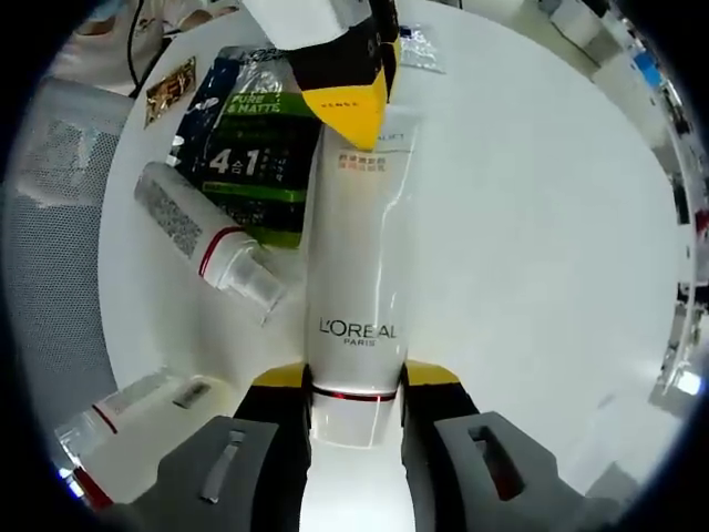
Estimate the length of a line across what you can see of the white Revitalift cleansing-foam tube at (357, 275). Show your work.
Actual size ≈ 4.6 cm
Edges: (308, 273), (407, 277)
Size in pixels = √((407 - 308)² + (277 - 273)²) = 99 px
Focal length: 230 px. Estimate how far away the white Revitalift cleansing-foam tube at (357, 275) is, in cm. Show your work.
Depth = focal length × actual size / size in pixels = 230 × 4.6 / 99 = 10.7 cm
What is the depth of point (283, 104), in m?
0.11
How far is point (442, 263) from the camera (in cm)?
11.9
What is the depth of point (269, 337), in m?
0.12
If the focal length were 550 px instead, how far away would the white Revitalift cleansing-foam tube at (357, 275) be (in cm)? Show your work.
Depth = focal length × actual size / size in pixels = 550 × 4.6 / 99 = 25.6 cm
